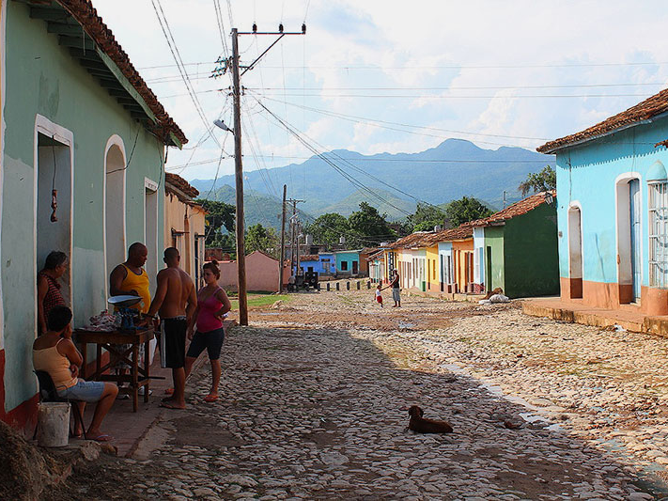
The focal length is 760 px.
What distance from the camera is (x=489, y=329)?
54.5 feet

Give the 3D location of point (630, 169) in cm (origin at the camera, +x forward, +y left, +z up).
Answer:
(1583, -617, 168)

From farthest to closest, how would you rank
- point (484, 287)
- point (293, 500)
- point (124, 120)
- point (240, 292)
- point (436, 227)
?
point (436, 227) → point (484, 287) → point (240, 292) → point (124, 120) → point (293, 500)

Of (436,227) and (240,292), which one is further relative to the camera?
(436,227)

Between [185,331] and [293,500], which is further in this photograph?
[185,331]

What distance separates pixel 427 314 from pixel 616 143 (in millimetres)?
8489

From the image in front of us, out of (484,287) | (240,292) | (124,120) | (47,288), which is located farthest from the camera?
(484,287)

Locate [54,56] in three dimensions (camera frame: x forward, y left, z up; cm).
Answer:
(633, 230, 160)

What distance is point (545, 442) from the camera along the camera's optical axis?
20.9 ft

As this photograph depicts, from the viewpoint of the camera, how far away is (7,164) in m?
5.13

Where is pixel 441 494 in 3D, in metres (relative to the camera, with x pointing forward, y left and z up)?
(4.86, -0.68, -1.56)

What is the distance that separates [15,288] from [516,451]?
3.95 metres

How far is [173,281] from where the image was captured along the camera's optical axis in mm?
7374

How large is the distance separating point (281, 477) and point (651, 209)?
11.8 meters

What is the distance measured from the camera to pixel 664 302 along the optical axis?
14.3m

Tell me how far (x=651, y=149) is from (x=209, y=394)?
10.7m

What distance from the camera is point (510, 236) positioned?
27.1 meters

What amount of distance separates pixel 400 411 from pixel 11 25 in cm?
496

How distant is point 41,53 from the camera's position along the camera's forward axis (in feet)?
19.5

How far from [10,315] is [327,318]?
17.0m

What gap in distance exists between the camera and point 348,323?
1979cm

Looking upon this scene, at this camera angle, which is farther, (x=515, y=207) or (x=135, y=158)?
(x=515, y=207)

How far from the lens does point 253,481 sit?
520cm
